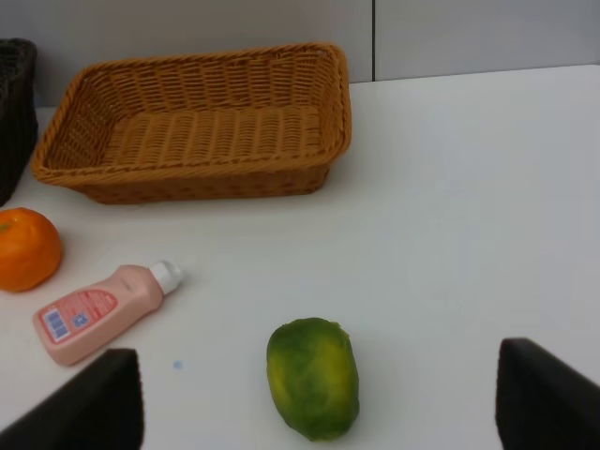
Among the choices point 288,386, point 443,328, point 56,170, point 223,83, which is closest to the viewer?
point 288,386

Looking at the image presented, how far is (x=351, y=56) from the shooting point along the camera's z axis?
673mm

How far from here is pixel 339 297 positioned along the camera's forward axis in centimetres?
46.7

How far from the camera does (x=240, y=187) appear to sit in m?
0.543

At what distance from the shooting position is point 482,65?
26.55 inches

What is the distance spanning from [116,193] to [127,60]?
177 millimetres

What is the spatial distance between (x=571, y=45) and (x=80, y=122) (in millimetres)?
554

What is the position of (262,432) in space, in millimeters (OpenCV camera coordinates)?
(-25, 141, 394)

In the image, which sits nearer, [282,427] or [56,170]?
[282,427]

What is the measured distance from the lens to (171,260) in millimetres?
518

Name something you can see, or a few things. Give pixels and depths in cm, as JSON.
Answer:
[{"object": "green fruit", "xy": [311, 378], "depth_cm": 35.6}]

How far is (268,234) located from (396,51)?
29.1cm

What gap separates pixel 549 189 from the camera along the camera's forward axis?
0.528 meters

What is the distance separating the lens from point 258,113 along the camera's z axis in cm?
66.3

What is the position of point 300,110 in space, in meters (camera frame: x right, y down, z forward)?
(0.002, -0.139, 0.662)

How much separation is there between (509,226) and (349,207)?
0.144 meters

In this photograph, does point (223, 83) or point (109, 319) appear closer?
point (109, 319)

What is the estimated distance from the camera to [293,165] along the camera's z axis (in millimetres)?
490
